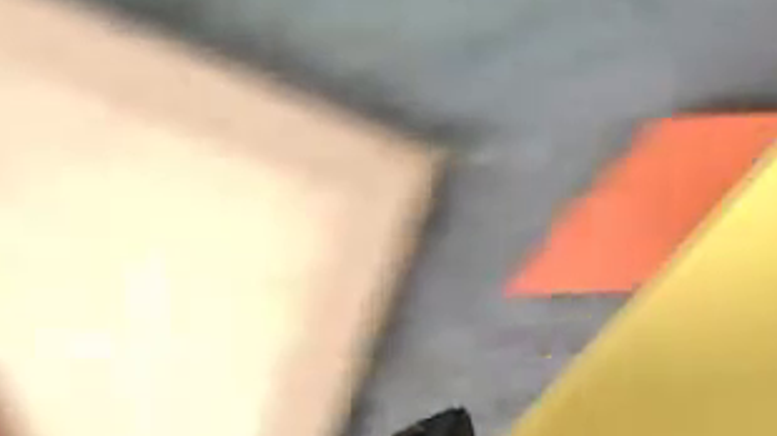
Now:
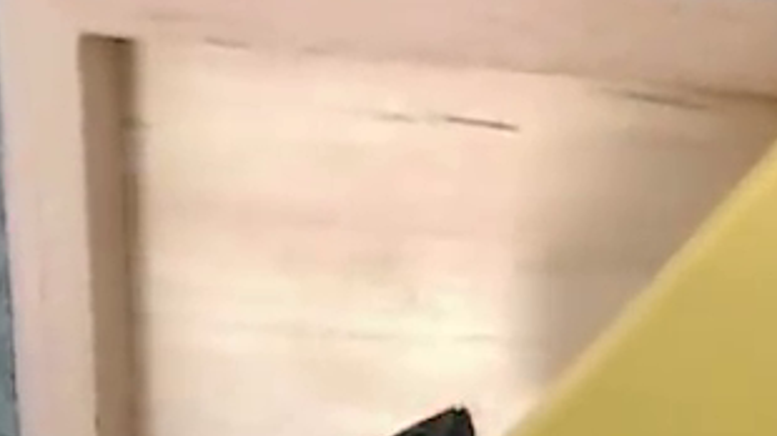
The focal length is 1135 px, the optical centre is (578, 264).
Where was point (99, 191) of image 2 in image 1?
out of view
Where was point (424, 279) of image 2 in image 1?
out of view
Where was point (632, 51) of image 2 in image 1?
[93, 53]
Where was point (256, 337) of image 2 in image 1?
out of view
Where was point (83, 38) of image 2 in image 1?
out of view
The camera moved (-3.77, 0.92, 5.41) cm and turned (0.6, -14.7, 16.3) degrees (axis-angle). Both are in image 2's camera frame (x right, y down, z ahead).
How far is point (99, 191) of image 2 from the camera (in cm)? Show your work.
In image 1: out of view, so can't triangulate
Estimated depth: about 13.8 cm
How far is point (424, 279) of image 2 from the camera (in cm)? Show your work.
In image 1: out of view, so can't triangulate
Estimated depth: about 14.0 cm
